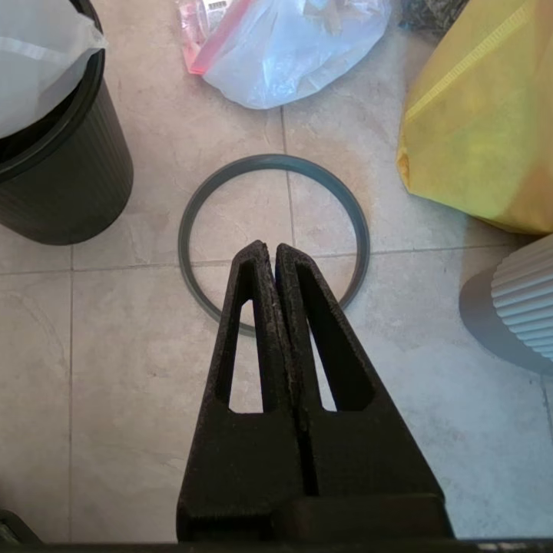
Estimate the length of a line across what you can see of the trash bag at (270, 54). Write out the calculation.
Physical size ≈ 25.1 cm
Opposite edges: (186, 54), (365, 54)
Apparent size = 365 − 186 = 179 px
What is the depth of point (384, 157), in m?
0.695
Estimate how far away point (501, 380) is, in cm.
63.4
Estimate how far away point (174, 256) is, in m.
0.675
